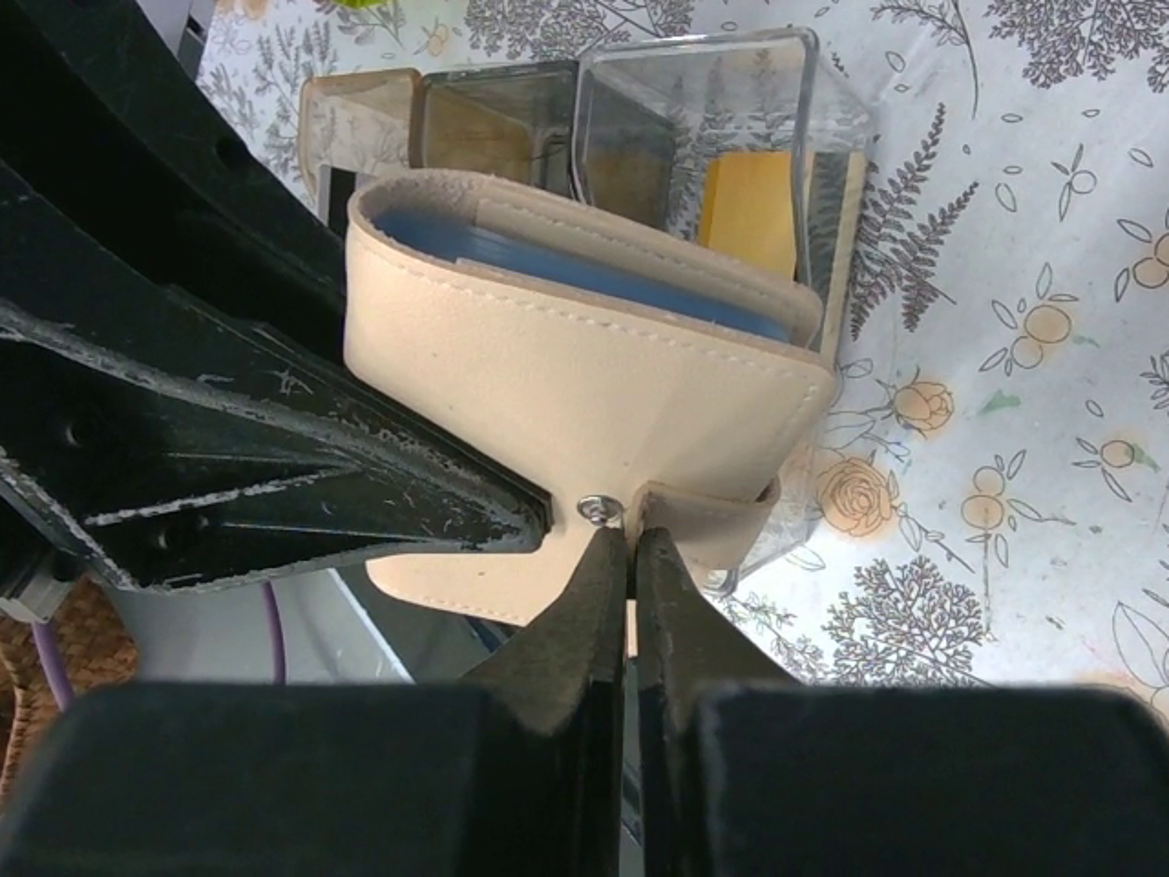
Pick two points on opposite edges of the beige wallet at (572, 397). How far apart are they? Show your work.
Real span ~ 7.3 cm
Endpoints: (390, 395), (829, 402)
Span in pixels = sqrt((829 - 390)**2 + (402 - 395)**2) = 439 px
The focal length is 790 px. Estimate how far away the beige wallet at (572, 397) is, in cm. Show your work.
Distance from the camera = focal length * real span / span in pixels = 790 * 7.3 / 439 = 13.1 cm
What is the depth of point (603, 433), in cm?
13.2
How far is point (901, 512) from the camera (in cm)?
26.7
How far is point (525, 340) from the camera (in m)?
0.117
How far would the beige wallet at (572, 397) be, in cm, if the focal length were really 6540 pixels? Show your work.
Distance from the camera = focal length * real span / span in pixels = 6540 * 7.3 / 439 = 108.8 cm
